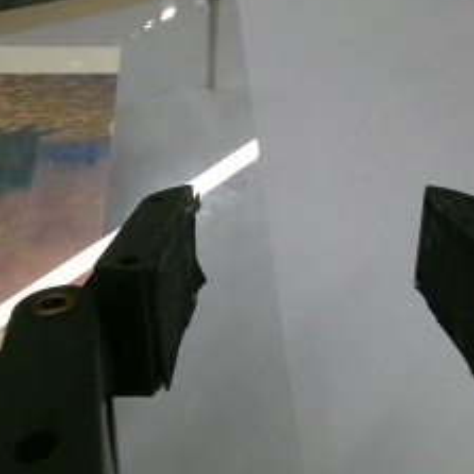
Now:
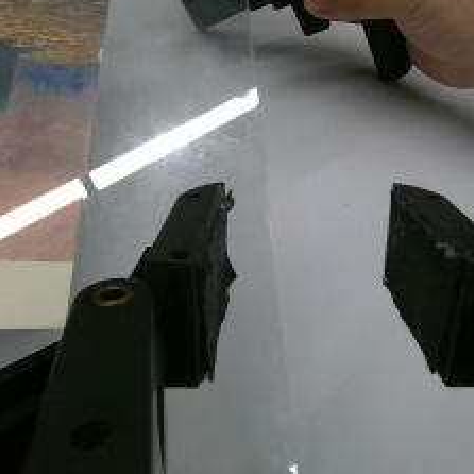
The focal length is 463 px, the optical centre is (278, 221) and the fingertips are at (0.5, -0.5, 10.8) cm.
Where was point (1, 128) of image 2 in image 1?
[26, 207]
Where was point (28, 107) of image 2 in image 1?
[49, 184]
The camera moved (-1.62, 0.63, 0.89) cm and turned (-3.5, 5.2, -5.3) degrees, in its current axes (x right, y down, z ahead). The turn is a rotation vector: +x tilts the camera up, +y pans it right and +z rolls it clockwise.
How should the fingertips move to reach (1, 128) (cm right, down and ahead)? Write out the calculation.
Match in image 1: (26, 207)
Lens distortion: small
With the camera's turn undone = (26, 207) rotated by (3.5, -5.2, 5.3) degrees = (-29, 150)
Parallax in x = -29 - 1 = -30 px
Pixels from centre = -29 - 278 = -307 px
Depth = (focal length * move right - pixels from centre * move ahead) / parallax = (463 * (-1.62) - (-307) * 0.89) / (-30) = (-750.06 - (-273.23)) / (-30) = -476.83 / (-30) = 15.9 cm
Right of the camera = (x - centre x) * depth / focal length = (1 - 278) * 15.9 / 463 = -9.5 cm
Down from the camera = (y - centre y) * depth / focal length = (128 - 221) * 15.9 / 463 = -3.2 cm
From the fingertips = (right, down, depth) - fingertips = (-9.5, -3.2, 15.9) - (0.5, -0.5, 10.8) = (-10.0, -2.7, 5.1) cm
Would closing now pinch that exact spot? no
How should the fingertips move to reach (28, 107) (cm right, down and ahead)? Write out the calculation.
Match in image 1: (49, 184)
Lens distortion: small
With the camera's turn undone = (49, 184) rotated by (3.5, -5.2, 5.3) degrees = (-2, 128)
Parallax in x = -2 - 28 = -30 px
Pixels from centre = -2 - 278 = -280 px
Depth = (focal length * move right - pixels from centre * move ahead) / parallax = (463 * (-1.62) - (-280) * 0.89) / (-30) = (-750.06 - (-249.2)) / (-30) = -500.86 / (-30) = 16.7 cm
Right of the camera = (x - centre x) * depth / focal length = (28 - 278) * 16.7 / 463 = -9.0 cm
Down from the camera = (y - centre y) * depth / focal length = (107 - 221) * 16.7 / 463 = -4.1 cm
From the fingertips = (right, down, depth) - fingertips = (-9.0, -4.1, 16.7) - (0.5, -0.5, 10.8) = (-9.5, -3.6, 5.9) cm
Would closing now pinch that exact spot? no
